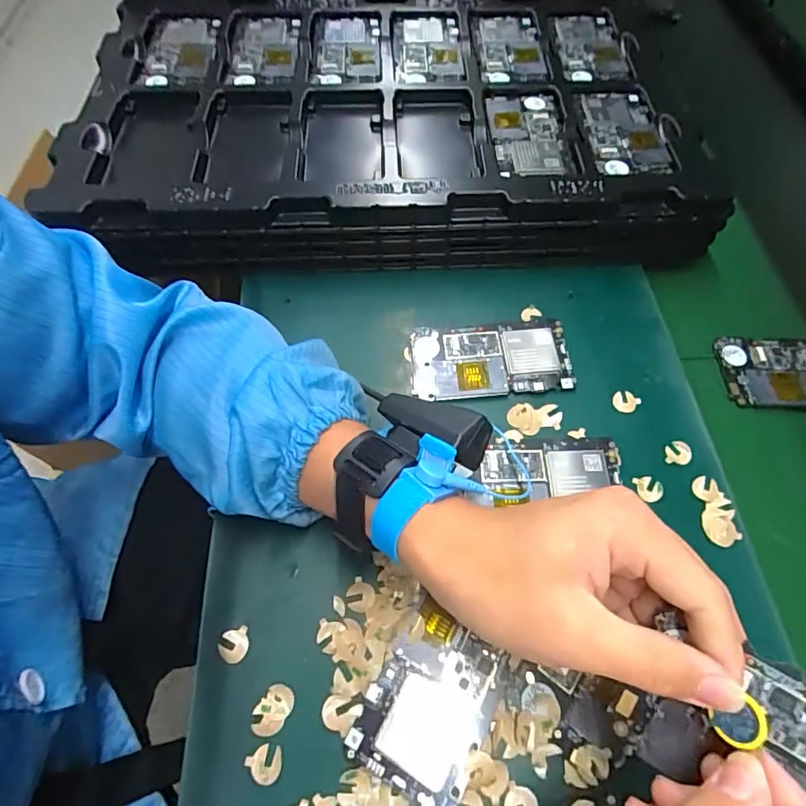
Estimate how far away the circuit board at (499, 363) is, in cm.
39.3
